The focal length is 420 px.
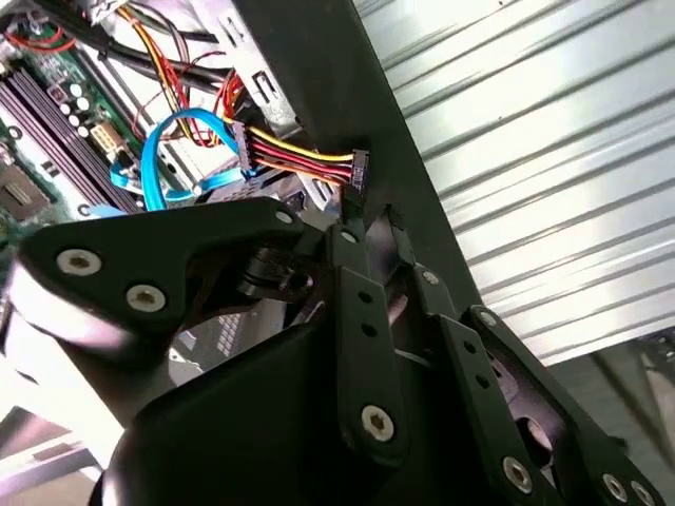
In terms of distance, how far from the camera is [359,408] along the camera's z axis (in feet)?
0.215

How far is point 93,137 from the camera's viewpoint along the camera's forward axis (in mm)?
317

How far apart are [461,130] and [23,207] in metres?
0.371

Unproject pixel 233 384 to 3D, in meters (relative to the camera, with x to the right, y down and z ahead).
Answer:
(-0.017, 0.022, 0.068)

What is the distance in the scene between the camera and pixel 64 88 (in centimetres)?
29.9

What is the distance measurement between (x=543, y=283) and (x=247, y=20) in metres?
0.377

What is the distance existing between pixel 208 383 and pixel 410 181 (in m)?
0.129

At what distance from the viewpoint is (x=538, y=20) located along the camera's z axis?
29.3cm

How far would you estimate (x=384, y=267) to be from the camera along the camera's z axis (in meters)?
0.139

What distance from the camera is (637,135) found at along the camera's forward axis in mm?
336

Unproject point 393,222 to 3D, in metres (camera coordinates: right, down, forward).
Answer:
(0.021, -0.010, 0.149)

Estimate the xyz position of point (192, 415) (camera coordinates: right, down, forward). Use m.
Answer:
(-0.021, 0.024, 0.060)

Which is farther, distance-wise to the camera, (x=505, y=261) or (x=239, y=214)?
(x=505, y=261)

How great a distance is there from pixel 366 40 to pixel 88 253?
0.389 feet

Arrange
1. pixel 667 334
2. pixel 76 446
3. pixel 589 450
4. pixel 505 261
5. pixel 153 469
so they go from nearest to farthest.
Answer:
pixel 153 469
pixel 589 450
pixel 76 446
pixel 505 261
pixel 667 334

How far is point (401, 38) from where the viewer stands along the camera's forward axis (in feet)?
0.982

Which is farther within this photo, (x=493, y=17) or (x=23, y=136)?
(x=23, y=136)

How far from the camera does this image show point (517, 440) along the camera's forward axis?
0.076m

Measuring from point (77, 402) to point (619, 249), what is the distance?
1.479 feet

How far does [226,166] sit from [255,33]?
0.202 meters

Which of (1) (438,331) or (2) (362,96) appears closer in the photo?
(1) (438,331)

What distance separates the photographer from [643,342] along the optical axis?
21.98 inches

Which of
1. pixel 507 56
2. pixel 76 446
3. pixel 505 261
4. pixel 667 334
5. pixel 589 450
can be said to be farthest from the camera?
pixel 667 334
